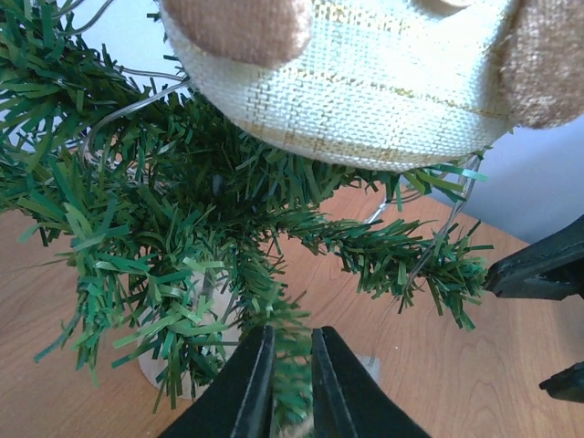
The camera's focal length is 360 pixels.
What's the range from the camera to point (x=91, y=413)? No need to be exact.
Answer: 9 in.
Estimate depth: point (x=342, y=344). No need to be exact.
Answer: 3 in.
How far from the camera would you say point (x=365, y=315) is? No need to be exact.
Answer: 15 in.
Please tell me the depth of point (x=329, y=217) as seen from the camera. No need to be exact.
Answer: 20 in.
